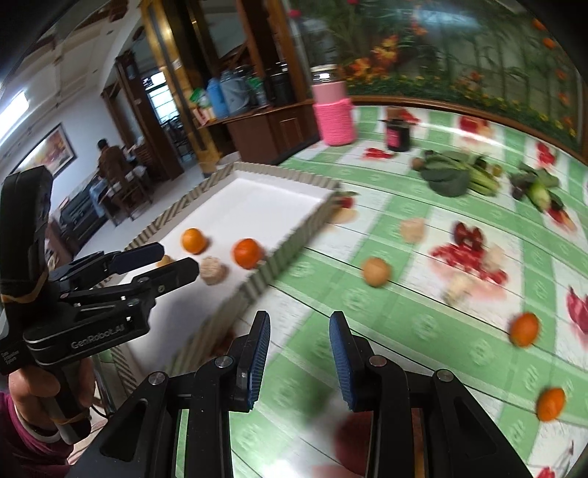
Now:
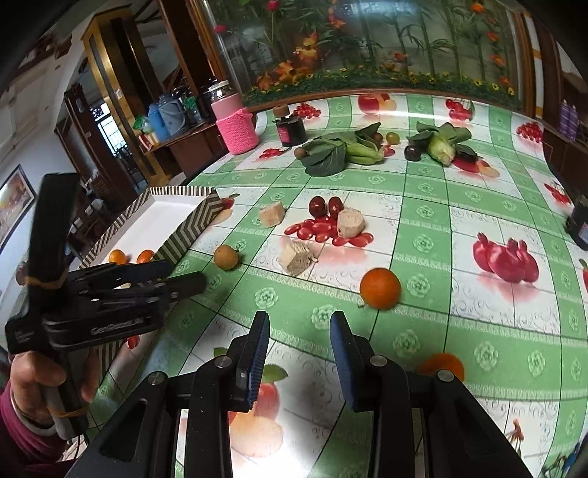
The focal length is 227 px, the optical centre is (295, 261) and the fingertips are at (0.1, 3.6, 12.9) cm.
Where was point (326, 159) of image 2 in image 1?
[451, 179]
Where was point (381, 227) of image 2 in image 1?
[511, 268]
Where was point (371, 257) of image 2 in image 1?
[509, 297]
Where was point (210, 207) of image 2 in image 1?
[332, 203]
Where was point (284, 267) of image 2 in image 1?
[441, 294]
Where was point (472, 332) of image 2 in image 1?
[563, 371]
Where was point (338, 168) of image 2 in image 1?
[460, 192]
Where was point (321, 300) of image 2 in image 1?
[477, 334]
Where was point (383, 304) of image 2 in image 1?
[525, 345]
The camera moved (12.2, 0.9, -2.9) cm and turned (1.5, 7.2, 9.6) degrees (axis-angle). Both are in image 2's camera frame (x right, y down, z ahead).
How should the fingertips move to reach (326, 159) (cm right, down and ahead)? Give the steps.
Same point in image 1: (451, 179)
Lens distortion: too large to triangulate
Depth by eye ≈ 31.5 cm
Right of the camera ≈ 4.7 cm
Down from the camera ≈ -15.4 cm
From the fingertips = (right, down, depth) - fingertips = (4.7, -15.4, 31.5) - (0.1, 3.6, 12.9) = (4.6, -19.0, 18.6) cm
Between the fingers? no
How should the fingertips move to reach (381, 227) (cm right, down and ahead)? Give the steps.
Same point in image 1: (511, 268)
Lens distortion: too large to triangulate
Depth by eye ≈ 21.9 cm
Right of the camera ≈ 8.8 cm
Down from the camera ≈ -3.5 cm
From the fingertips = (right, down, depth) - fingertips = (8.8, -3.5, 21.9) - (0.1, 3.6, 12.9) = (8.7, -7.1, 9.0) cm
Between the fingers? no
